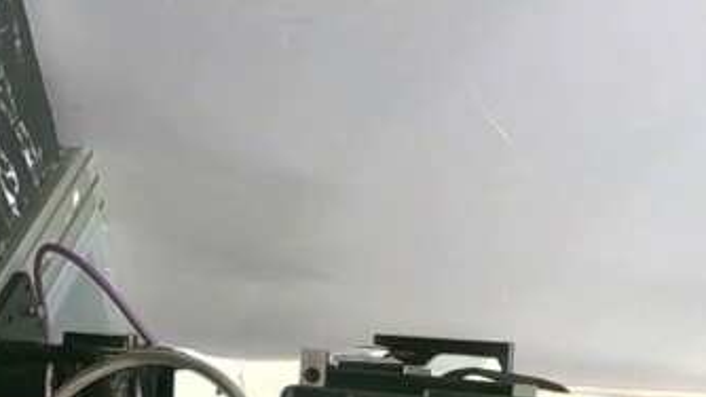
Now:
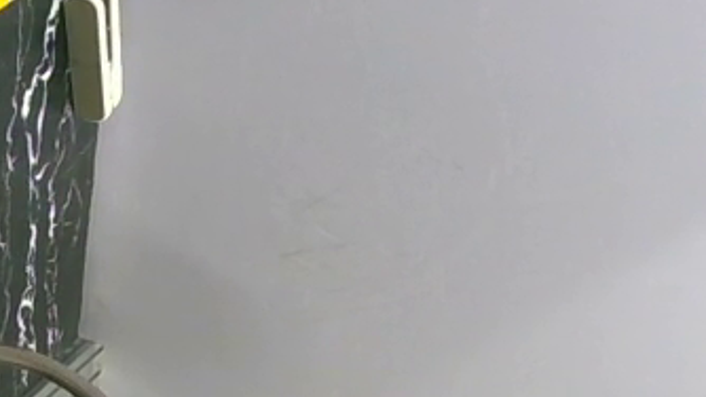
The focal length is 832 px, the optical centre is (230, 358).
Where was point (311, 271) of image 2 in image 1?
[282, 4]
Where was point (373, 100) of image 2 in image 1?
out of view
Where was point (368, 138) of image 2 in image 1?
out of view
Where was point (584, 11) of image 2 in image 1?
out of view
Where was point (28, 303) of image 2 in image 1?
out of view
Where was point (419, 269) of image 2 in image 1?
out of view
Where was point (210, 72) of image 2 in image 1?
out of view
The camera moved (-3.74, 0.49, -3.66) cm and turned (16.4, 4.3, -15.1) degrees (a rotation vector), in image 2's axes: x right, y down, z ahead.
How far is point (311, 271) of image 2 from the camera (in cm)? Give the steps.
Match in image 1: (282, 4)
Lens distortion: small
Corrected for the turn = (282, 4) rotated by (-16.4, -4.3, 15.1) degrees = (272, 275)
Disparity in x = 272 - 311 = -39 px
Pixels from centre = 272 - 230 = 42 px
Depth = (focal length * move right - pixels from centre * move ahead) / disparity = (832 * (-3.74) - 42 * (-3.66)) / (-39) = (-3111.68 - (-153.72)) / (-39) = -2957.96 / (-39) = 75.8 cm
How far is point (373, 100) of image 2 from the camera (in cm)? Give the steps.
Match in image 1: out of view, so can't triangulate
Depth by eye: about 69.1 cm
